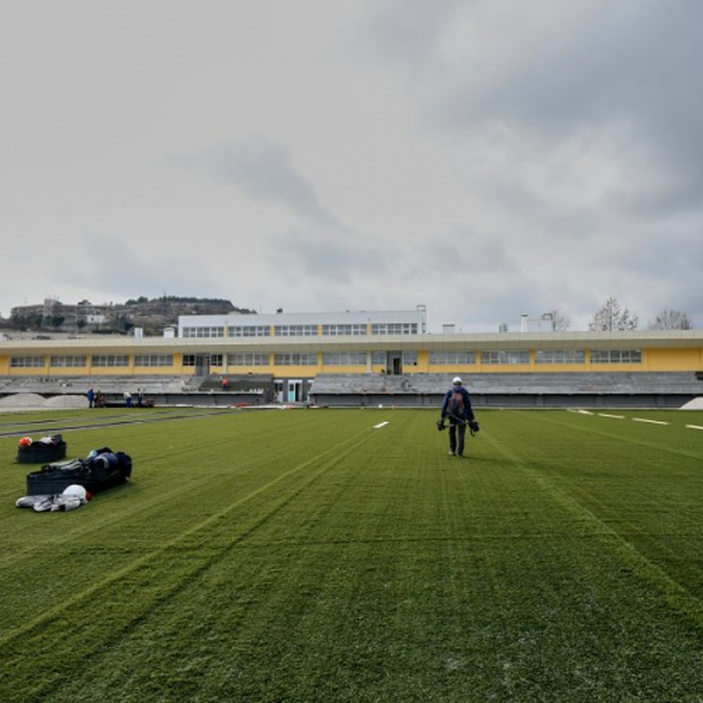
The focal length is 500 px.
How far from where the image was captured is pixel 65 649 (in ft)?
9.94

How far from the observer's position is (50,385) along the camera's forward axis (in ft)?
188

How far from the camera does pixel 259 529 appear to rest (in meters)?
5.55

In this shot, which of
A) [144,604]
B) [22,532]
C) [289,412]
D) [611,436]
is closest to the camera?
[144,604]

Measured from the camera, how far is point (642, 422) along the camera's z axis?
24.1 meters

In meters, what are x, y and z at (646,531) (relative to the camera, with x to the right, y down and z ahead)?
(3.22, 1.97, 5.48)

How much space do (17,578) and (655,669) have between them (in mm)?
4713

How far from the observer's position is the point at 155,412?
35062 millimetres

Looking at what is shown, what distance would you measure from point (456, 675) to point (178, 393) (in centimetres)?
5273

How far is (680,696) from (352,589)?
2153 millimetres

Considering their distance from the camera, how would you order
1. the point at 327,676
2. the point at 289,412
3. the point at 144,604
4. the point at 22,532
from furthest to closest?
1. the point at 289,412
2. the point at 22,532
3. the point at 144,604
4. the point at 327,676

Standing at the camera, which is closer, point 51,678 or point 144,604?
point 51,678

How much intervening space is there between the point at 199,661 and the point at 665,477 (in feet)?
28.7

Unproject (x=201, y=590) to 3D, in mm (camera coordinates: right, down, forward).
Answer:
(-1162, 1857, 3893)

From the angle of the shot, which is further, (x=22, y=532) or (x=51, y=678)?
(x=22, y=532)

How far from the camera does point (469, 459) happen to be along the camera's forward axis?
433 inches

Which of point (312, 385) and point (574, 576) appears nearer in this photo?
point (574, 576)

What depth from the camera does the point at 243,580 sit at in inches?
162

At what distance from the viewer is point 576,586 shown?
3979 millimetres

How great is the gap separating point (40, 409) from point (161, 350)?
864 inches

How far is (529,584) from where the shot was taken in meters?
4.01

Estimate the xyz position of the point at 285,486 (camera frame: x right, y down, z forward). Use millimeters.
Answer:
(-1048, 2127, 7902)

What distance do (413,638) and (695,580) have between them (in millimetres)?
2578
